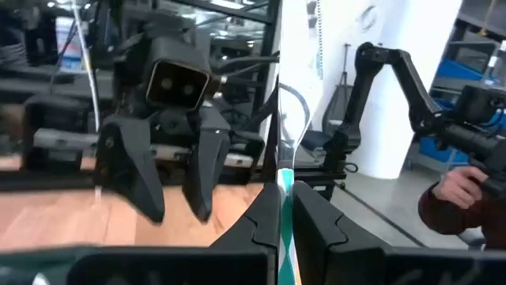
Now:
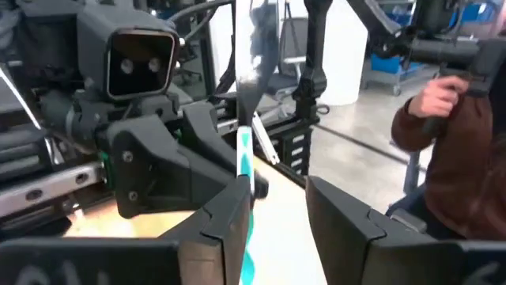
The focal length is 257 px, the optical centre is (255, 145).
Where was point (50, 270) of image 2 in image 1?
on the gripper
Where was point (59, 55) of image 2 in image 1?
moved
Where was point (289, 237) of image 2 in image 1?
hidden
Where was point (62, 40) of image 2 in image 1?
moved
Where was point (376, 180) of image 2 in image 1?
hidden
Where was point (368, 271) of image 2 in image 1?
on the gripper
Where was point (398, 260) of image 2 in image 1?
on the gripper
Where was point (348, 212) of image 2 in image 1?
on the gripper
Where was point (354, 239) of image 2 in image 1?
on the gripper
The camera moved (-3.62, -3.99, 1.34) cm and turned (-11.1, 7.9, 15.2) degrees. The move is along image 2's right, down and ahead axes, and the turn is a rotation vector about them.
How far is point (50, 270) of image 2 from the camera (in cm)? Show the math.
Same point in image 1: it moves with the camera, so can't triangulate
Depth by eye ≈ 3.7 cm
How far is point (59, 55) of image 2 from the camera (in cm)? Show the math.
Same point in image 1: it moved, so can't triangulate
Depth by eye ≈ 17.9 cm
